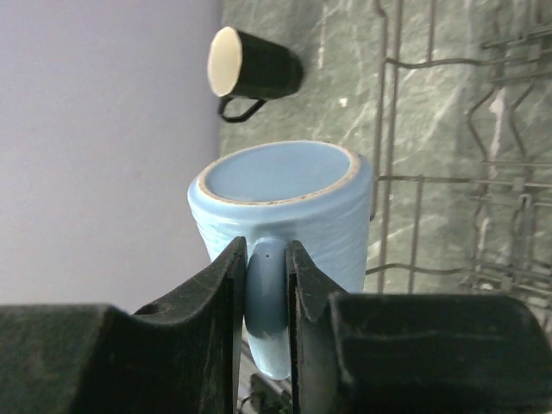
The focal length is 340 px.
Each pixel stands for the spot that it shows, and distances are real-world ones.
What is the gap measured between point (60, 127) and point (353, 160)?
0.550 meters

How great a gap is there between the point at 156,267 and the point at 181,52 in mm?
425

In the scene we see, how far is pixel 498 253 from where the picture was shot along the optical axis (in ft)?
0.973

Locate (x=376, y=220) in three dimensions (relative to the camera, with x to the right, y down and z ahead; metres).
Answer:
(0.110, 0.018, 0.397)

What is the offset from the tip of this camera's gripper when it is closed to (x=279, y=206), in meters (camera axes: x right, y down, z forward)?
(0.002, -0.016, 0.004)

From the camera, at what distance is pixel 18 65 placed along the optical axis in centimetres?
50.4

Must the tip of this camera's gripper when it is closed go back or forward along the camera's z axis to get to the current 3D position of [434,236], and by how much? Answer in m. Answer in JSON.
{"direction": "forward", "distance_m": 0.194}

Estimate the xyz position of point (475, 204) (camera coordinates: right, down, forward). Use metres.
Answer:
(0.178, 0.000, 0.310)

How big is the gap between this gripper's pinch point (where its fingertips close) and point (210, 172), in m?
0.074

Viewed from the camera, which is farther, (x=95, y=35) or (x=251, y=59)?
(x=95, y=35)

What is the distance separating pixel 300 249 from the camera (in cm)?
12.6

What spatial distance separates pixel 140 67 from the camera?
0.605 metres

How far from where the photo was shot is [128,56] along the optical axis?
590mm

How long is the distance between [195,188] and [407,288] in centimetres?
28.4

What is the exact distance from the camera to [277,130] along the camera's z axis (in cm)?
53.3

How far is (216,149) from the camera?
28.28 inches

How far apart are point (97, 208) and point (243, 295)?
1.877 feet

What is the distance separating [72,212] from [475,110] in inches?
23.95

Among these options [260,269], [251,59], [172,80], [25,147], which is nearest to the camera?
[260,269]

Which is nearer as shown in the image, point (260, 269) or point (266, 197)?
point (260, 269)

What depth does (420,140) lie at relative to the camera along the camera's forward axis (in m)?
0.349

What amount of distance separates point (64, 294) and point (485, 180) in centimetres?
65.7

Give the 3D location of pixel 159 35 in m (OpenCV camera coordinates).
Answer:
(-0.224, -0.309, 0.616)

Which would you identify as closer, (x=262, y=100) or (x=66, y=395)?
(x=66, y=395)

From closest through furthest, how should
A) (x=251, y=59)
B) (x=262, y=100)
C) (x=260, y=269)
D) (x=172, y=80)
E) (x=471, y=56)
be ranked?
(x=260, y=269) → (x=471, y=56) → (x=251, y=59) → (x=262, y=100) → (x=172, y=80)

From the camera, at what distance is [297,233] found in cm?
15.4

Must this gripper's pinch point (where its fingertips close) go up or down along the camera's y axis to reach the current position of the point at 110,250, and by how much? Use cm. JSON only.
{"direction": "down", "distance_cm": 6.8}
